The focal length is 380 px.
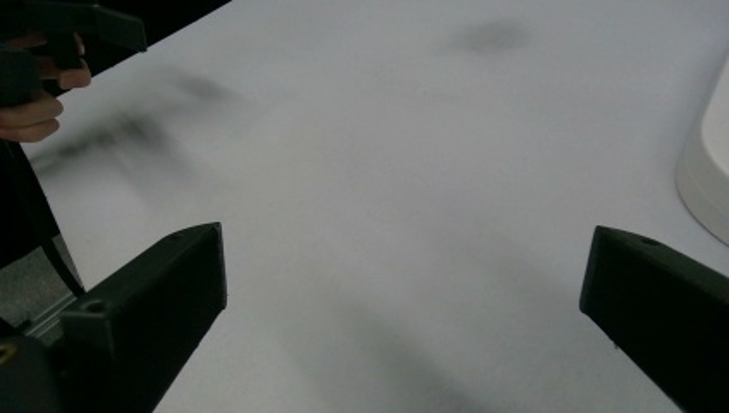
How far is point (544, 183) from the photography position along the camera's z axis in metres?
0.202

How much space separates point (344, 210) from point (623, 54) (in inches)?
8.61

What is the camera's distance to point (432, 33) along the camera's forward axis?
338mm

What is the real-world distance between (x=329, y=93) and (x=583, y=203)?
21.2cm

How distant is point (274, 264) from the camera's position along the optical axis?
0.706 ft

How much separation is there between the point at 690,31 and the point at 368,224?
253 mm

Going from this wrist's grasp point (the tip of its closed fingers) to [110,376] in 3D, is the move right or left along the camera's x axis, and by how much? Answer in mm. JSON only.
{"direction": "left", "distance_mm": 47}

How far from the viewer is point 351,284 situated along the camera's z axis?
19.3 centimetres

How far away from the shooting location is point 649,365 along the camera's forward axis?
75mm

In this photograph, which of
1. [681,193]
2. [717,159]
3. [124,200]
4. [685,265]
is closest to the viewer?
[685,265]

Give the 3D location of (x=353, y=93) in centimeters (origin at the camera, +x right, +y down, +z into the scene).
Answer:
(-0.9, -9.2, 30.7)

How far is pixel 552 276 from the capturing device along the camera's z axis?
0.169 meters

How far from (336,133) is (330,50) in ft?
0.433

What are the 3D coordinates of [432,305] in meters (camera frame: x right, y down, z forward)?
(0.032, 0.047, 0.175)

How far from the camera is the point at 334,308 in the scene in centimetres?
18.7

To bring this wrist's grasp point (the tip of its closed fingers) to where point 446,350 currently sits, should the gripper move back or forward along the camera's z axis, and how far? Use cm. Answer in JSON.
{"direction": "forward", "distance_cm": 4.8}

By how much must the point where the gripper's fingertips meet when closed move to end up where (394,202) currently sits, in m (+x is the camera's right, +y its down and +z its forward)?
(0.009, -0.009, 0.109)

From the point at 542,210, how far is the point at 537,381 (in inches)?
3.33

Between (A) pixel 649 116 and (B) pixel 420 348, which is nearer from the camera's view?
(B) pixel 420 348

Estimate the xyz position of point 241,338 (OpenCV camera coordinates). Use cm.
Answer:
(-6.2, 6.7, 19.0)

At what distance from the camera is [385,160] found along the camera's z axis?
0.246 m

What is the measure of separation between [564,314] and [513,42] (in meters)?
0.226

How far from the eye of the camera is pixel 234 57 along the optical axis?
0.417 metres

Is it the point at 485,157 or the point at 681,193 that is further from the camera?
the point at 485,157

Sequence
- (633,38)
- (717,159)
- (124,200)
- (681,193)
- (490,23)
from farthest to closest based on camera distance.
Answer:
1. (490,23)
2. (124,200)
3. (633,38)
4. (681,193)
5. (717,159)

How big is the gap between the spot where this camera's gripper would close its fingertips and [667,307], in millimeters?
66
